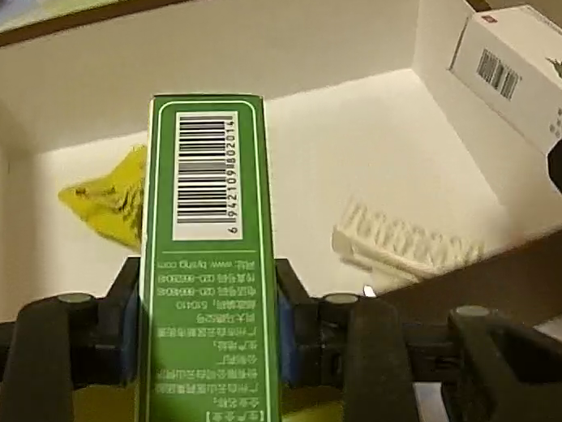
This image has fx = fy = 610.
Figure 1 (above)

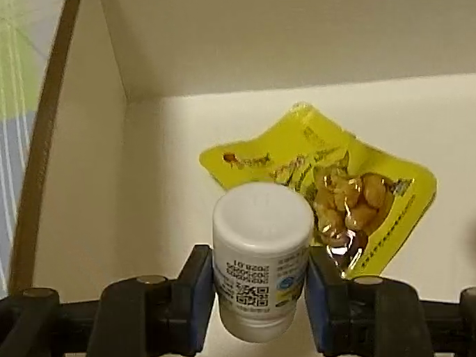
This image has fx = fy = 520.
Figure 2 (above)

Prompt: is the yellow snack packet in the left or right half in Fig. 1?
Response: left

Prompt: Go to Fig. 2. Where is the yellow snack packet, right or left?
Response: right

